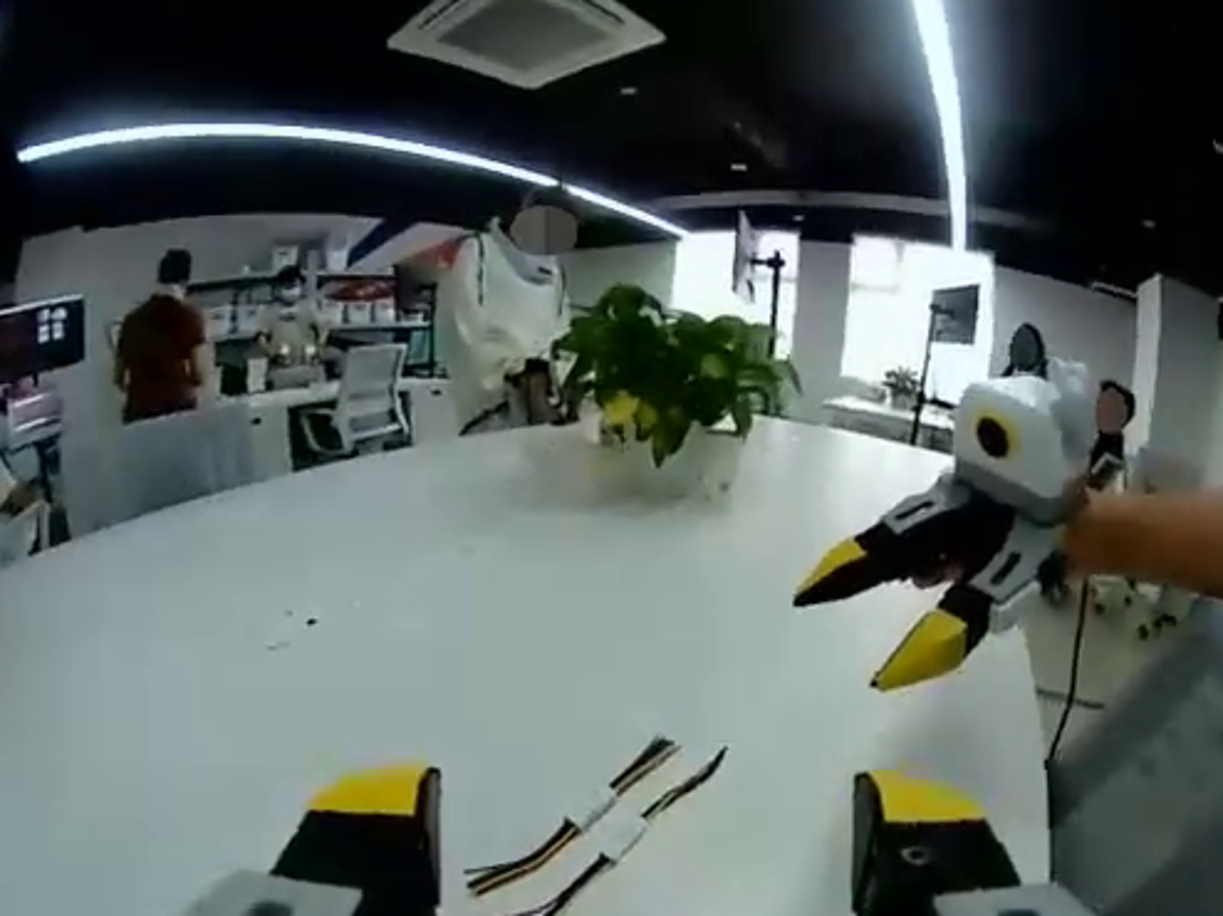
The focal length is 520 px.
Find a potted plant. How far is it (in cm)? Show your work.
Pixel: (679, 382)
Edges: (615, 451), (708, 320)
Apparent size = sqrt((708 - 615)^2 + (451 - 320)^2) = 161 px
Real size: about 24.5 cm
Depth = focal length * real size / apparent size = 520 * 24.5 / 161 = 79.1 cm
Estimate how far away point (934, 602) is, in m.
0.537
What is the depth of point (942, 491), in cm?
28.0
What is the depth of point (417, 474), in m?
0.890
